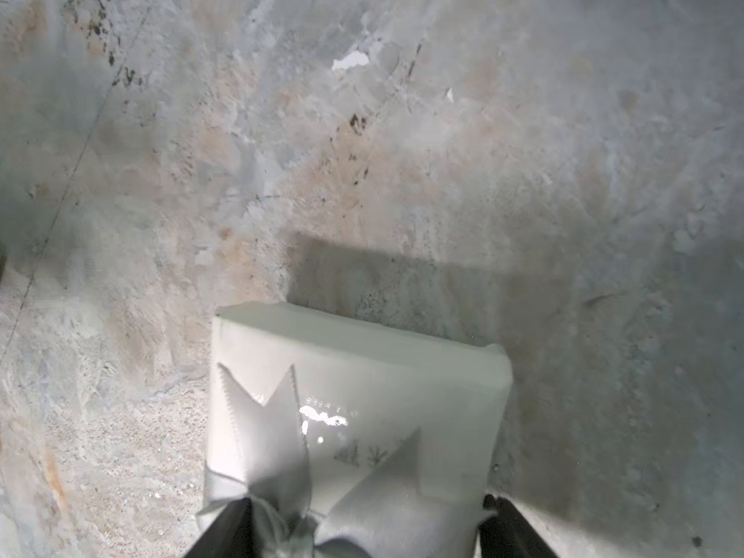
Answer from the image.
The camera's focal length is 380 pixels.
Aiming the tool tip at the white ribboned jewelry box near (386, 383) without moving forward requires 0.005 metres right and 0.036 metres up.
From the viewpoint of this photo, the white ribboned jewelry box near (386, 383) is 0.083 metres away.
